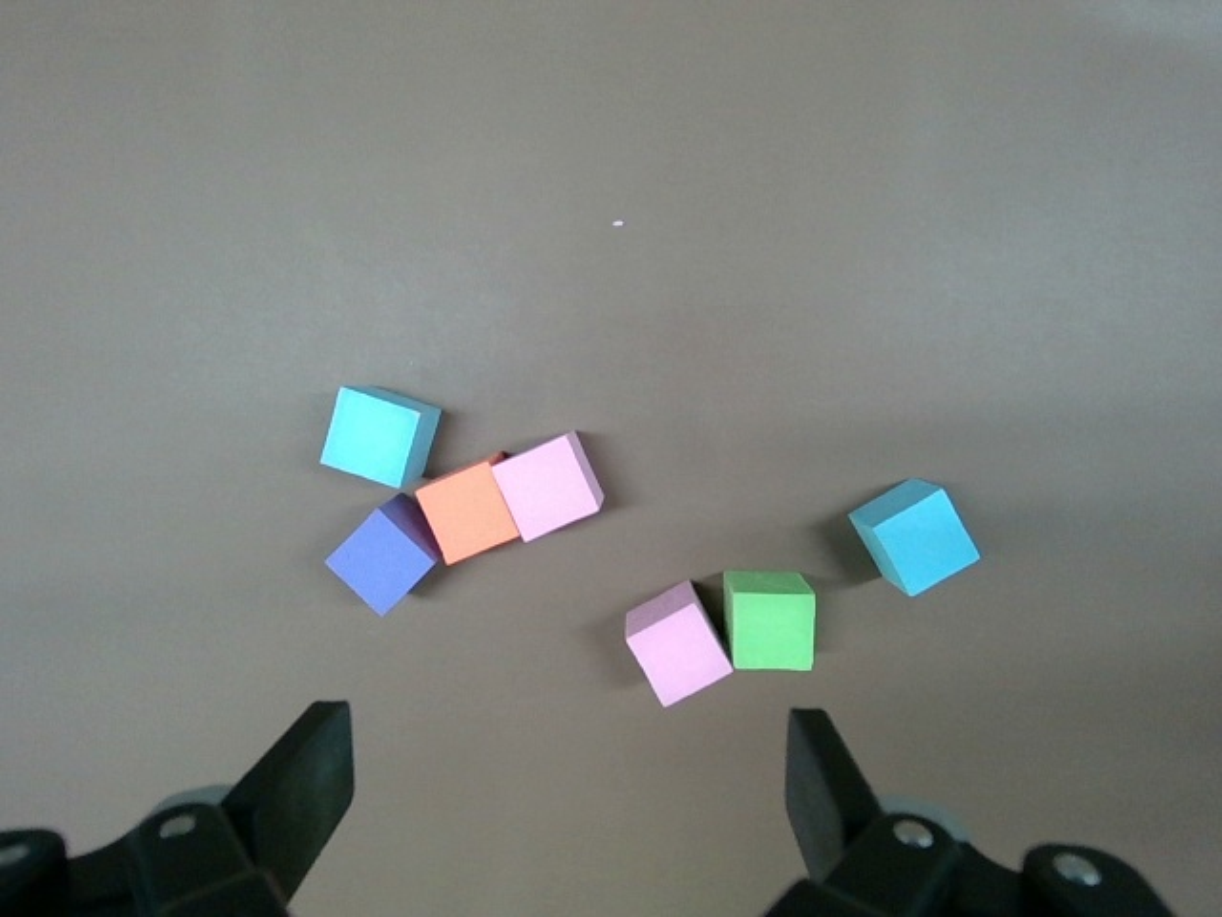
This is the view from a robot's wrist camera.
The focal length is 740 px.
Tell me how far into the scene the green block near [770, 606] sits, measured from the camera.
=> Approx. 54.6 centimetres.
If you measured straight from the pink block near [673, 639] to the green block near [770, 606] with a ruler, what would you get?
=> Approx. 7.6 centimetres.
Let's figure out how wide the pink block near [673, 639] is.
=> Approx. 6.0 centimetres.
